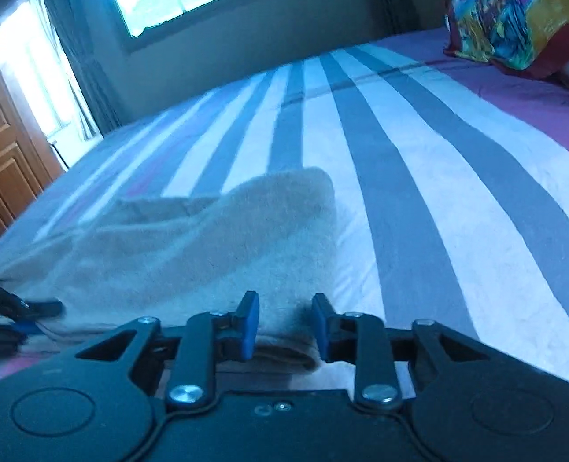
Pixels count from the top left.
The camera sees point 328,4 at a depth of 1497 mm.
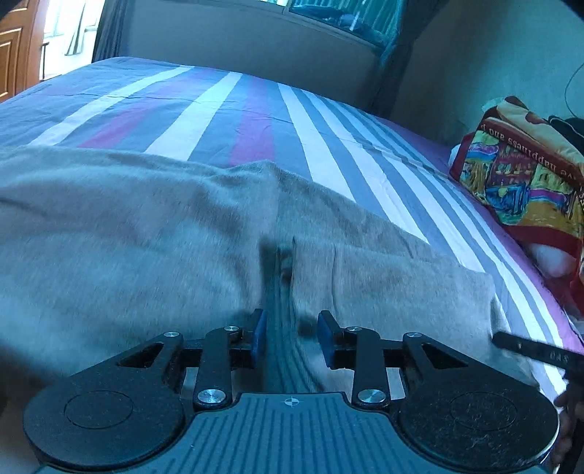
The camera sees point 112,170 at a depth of 186 mm.
